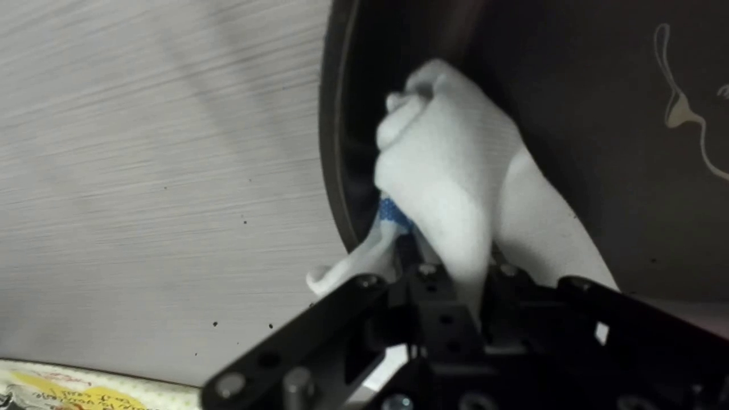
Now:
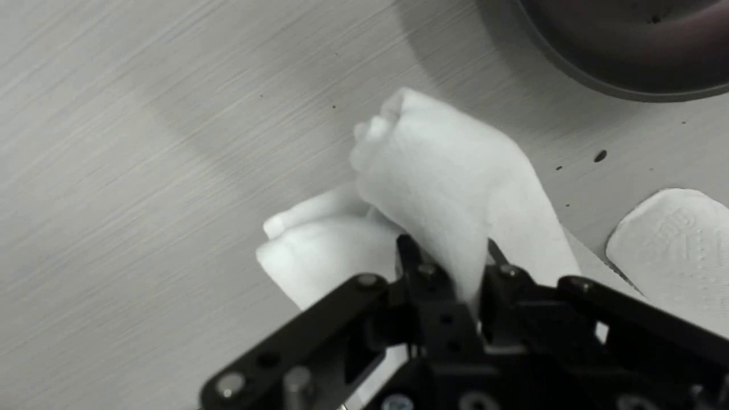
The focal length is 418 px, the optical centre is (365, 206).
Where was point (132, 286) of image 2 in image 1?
[39, 280]
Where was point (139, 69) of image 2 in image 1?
[22, 124]
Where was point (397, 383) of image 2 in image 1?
on the gripper
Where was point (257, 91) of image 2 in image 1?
[151, 181]
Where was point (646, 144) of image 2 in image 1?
hidden
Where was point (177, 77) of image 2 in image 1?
[63, 143]
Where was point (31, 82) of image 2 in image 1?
out of view
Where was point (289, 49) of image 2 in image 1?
[187, 158]
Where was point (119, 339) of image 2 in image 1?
[34, 308]
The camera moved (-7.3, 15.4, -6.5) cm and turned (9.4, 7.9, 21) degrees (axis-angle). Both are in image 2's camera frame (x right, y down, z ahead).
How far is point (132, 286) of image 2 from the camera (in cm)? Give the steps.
Same point in image 1: (39, 280)
Lens distortion: small
Corrected for the turn = (39, 280) rotated by (-9.4, -7.9, -21) degrees = (-20, 518)
Disparity in y = 518 − 286 = 232 px
Pixels from centre = 518 − 206 = 312 px
Depth = (focal length × move down − pixels from centre × move ahead) / disparity = (418 × 15.4 − 312 × (-6.5)) / 232 = (6437.2 − (-2028)) / 232 = 8465.2 / 232 = 36.5 cm
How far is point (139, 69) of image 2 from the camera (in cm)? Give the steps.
Same point in image 1: (22, 124)
Lens distortion: small
Corrected for the turn = (22, 124) rotated by (-9.4, -7.9, -21) degrees = (-84, 344)
Disparity in y = 344 − 69 = 275 px
Pixels from centre = 344 − 206 = 138 px
Depth = (focal length × move down − pixels from centre × move ahead) / disparity = (418 × 15.4 − 138 × (-6.5)) / 275 = (6437.2 − (-897)) / 275 = 7334.2 / 275 = 26.7 cm
